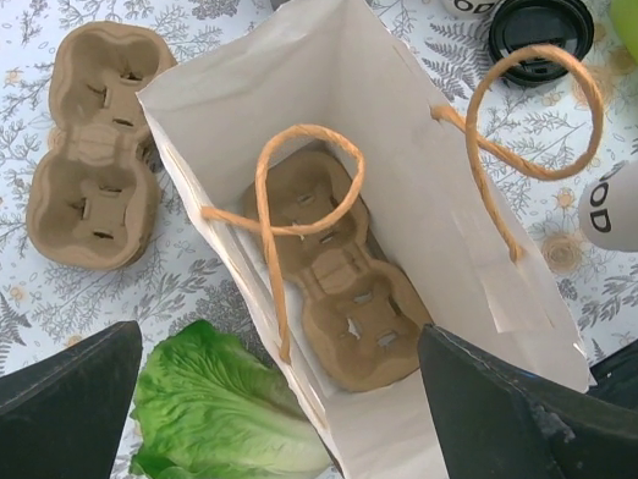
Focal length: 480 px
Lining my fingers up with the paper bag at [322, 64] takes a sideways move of 2.2 centimeters right.
